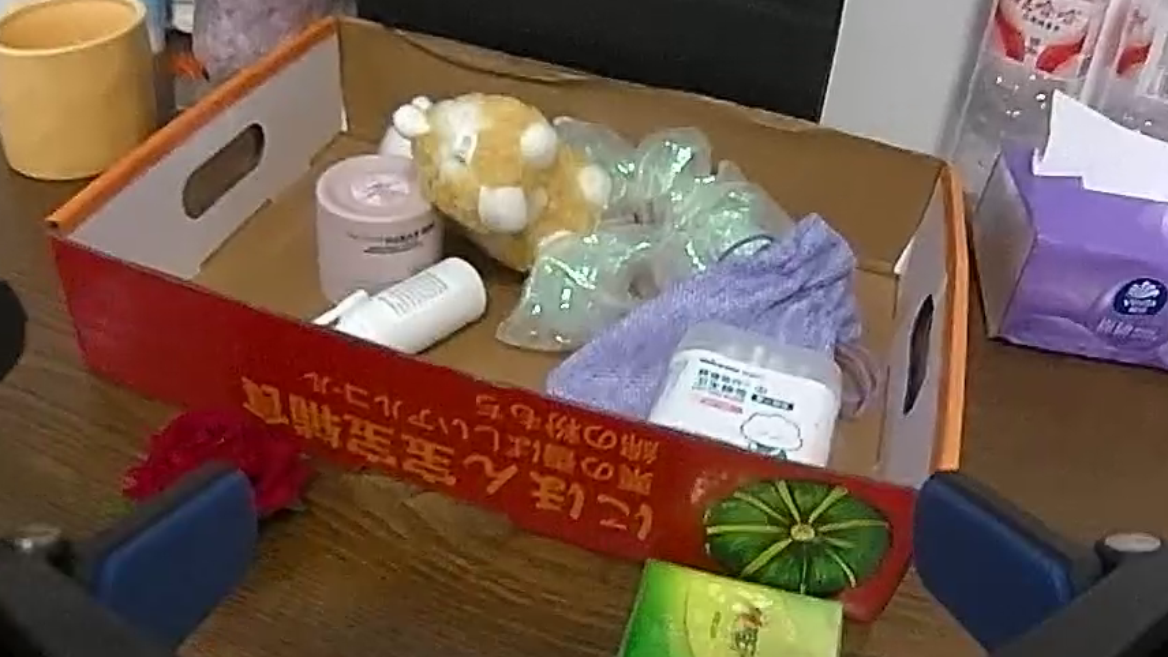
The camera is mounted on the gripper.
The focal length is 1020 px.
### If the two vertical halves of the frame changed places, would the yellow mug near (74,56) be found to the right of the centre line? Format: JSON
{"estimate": "yes"}

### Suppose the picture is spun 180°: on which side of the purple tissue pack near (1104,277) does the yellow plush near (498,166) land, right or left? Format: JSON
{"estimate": "right"}

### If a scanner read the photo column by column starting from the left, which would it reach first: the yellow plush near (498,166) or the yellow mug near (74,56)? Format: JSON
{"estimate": "the yellow mug"}

